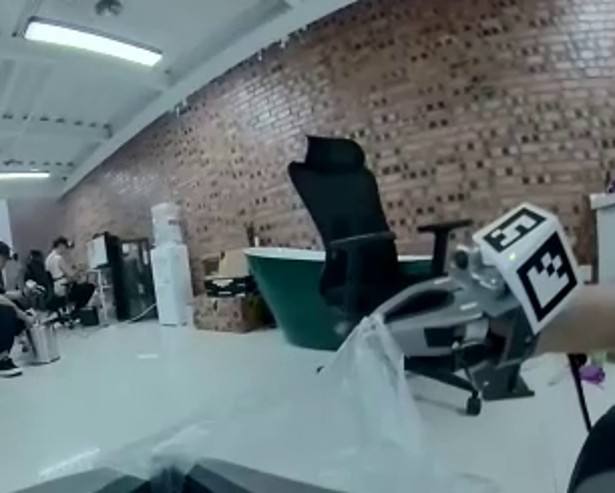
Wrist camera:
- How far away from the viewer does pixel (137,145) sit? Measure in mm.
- 3490 millimeters
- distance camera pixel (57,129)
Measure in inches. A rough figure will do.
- 124 inches
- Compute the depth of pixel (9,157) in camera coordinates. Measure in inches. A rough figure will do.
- 127 inches
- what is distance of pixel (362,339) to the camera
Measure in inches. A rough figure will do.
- 11 inches
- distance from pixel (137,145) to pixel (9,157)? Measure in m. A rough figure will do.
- 2.33 meters
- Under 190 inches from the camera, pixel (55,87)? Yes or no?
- Yes
